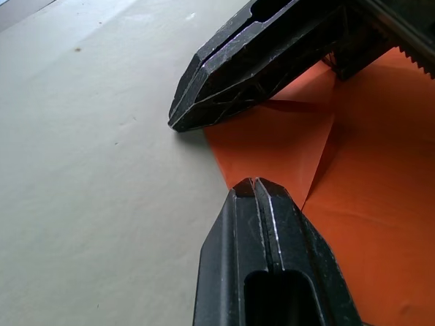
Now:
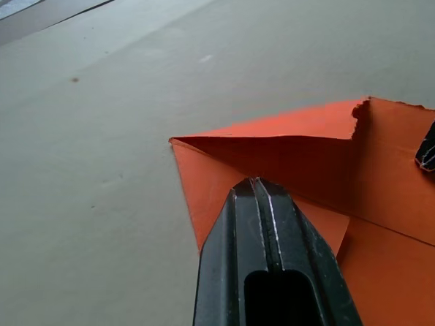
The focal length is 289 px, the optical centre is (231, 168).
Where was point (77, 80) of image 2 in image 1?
[80, 49]
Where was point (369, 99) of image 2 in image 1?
moved
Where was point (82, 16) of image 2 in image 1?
out of view
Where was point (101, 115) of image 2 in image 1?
[106, 75]
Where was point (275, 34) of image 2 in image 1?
out of view
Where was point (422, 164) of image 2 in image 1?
moved
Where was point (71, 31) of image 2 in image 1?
[64, 9]
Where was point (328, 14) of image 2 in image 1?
out of view
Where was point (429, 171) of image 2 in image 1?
moved
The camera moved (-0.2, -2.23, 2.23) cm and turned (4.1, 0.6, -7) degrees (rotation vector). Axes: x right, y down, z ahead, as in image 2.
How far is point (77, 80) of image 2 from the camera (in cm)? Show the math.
Same point in image 1: (80, 49)
Lens distortion: small
With the camera's turn undone = (80, 49) rotated by (-4.1, -0.6, 7) degrees = (95, 55)
Disparity in y = 55 - 80 = -25 px
Pixels from centre = 55 - 168 = -113 px
Depth = (focal length * move down - pixels from centre * move ahead) / disparity = (289 * (-2.23) - (-113) * 2.23) / (-25) = (-644.47 - (-251.99)) / (-25) = -392.48 / (-25) = 15.7 cm
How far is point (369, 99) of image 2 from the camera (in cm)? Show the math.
Same point in image 1: it moved, so can't triangulate
Estimated depth ≈ 13.8 cm
